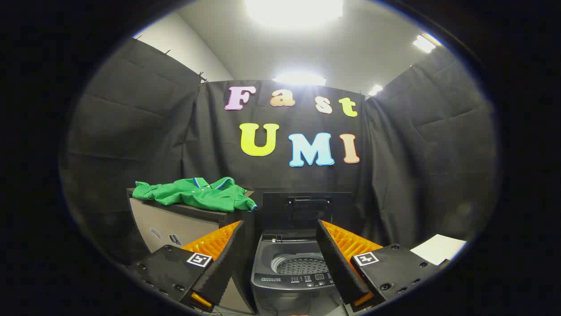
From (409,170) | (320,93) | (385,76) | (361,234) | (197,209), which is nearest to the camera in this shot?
(197,209)

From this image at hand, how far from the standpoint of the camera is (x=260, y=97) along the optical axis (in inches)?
50.41

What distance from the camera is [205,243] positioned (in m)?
0.087

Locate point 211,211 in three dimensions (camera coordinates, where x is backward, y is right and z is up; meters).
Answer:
(-0.290, -0.159, -0.139)

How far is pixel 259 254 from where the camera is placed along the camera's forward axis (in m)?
0.406

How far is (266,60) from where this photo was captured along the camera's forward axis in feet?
7.248

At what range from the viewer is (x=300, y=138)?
3.921 feet

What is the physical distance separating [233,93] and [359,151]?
1.336 metres

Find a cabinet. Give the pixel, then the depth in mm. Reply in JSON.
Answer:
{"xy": [171, 221], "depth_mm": 284}

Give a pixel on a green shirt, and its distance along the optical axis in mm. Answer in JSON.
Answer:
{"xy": [198, 193], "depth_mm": 332}

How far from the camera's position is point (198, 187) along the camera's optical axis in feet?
1.542

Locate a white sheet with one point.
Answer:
[439, 248]

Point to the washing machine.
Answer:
[298, 278]

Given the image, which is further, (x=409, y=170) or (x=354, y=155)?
(x=354, y=155)

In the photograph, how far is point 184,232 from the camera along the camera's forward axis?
11.06 inches

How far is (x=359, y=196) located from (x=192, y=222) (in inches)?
48.96

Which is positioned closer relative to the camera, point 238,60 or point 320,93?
point 320,93

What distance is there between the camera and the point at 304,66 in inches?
92.59

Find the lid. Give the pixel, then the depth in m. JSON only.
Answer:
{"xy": [306, 213], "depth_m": 0.543}

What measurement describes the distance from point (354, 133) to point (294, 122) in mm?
570

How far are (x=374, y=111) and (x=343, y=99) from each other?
36.5 centimetres

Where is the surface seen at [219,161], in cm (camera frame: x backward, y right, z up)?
(-110.9, -48.7, -2.6)
